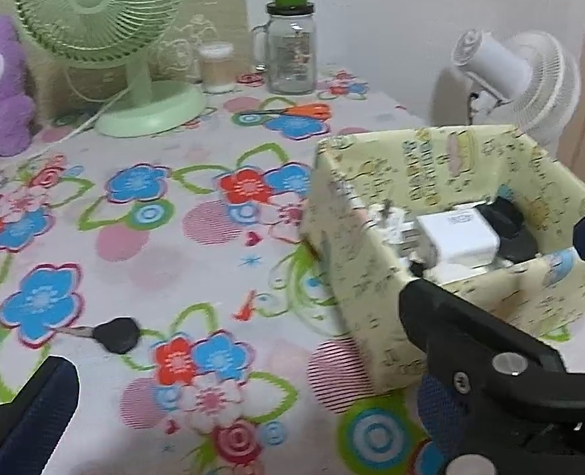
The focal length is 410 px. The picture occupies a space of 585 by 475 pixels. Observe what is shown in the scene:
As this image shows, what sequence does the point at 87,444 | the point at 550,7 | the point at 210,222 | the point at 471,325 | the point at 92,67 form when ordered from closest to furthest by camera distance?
the point at 471,325 → the point at 87,444 → the point at 210,222 → the point at 92,67 → the point at 550,7

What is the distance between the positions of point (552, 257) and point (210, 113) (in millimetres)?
485

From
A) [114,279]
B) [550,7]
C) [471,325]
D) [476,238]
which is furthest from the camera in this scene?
[550,7]

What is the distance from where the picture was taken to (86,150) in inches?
19.43

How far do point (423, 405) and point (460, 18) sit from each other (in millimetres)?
945

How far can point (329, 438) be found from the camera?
0.731ft

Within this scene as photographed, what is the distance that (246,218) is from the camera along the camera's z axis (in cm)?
37.7

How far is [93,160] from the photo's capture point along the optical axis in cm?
47.1

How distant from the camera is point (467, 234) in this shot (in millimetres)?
291

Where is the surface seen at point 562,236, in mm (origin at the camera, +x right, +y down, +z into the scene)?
(219, -1, 279)

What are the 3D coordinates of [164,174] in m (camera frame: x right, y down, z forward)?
(-0.141, -0.071, 0.438)

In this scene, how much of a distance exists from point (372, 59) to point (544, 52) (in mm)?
374

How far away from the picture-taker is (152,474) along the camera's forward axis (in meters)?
0.200

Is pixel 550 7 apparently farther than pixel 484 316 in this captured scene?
Yes

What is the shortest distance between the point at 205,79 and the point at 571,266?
1.907ft

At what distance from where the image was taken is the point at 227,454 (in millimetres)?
214

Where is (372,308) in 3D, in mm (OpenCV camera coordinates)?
(44, 38, 217)

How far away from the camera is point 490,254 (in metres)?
0.290

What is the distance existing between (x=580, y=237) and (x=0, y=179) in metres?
0.601

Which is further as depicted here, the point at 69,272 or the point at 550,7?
the point at 550,7

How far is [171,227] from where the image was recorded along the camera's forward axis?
36.8 centimetres

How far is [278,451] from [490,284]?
5.86 inches

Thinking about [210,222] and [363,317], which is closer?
[363,317]
